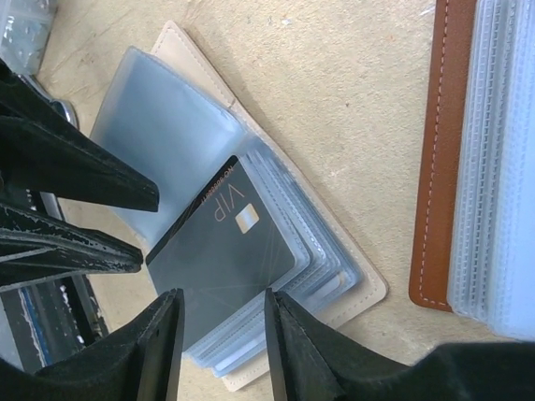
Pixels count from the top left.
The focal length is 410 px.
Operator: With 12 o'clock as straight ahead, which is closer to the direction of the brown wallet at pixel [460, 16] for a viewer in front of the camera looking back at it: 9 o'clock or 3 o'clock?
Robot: 9 o'clock
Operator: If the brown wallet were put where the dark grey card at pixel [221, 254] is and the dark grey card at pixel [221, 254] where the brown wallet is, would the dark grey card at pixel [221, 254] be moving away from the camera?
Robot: no
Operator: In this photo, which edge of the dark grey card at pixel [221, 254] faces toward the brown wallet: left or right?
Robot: right
